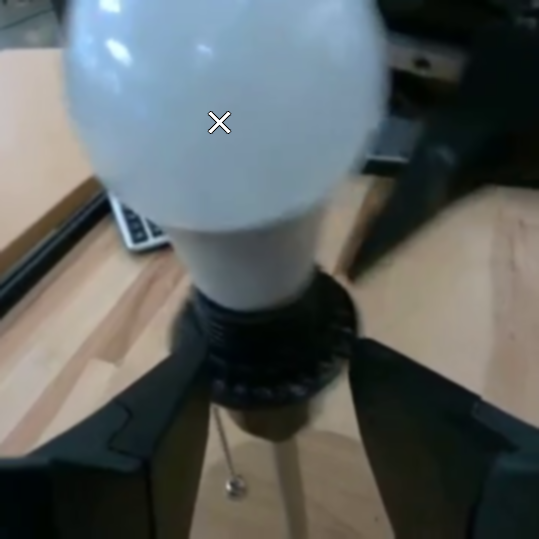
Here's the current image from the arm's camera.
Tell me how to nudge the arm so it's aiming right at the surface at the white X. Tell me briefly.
1.3 cm left and 5.2 cm up, then it's aligned.

